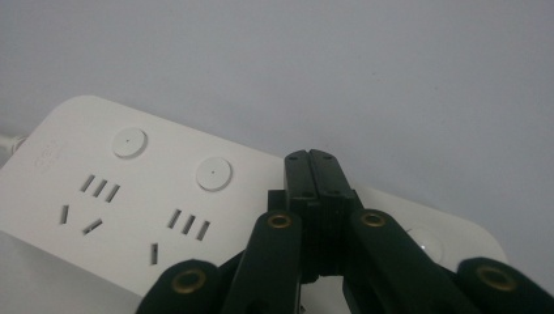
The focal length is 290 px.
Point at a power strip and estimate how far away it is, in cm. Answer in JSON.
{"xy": [133, 194], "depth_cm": 11.4}
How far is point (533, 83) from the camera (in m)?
0.17
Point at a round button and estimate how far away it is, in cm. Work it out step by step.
Position in the image: (214, 173)
Edges: (197, 182), (229, 166)
Apparent size = √((229 − 197)² + (182 − 166)²) = 36 px
Physical size ≈ 1.4 cm
Distance = focal length × physical size ÷ apparent size = 290 × 1.4 ÷ 36 = 11.3 cm
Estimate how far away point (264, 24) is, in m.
0.20
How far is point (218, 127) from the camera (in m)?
0.16
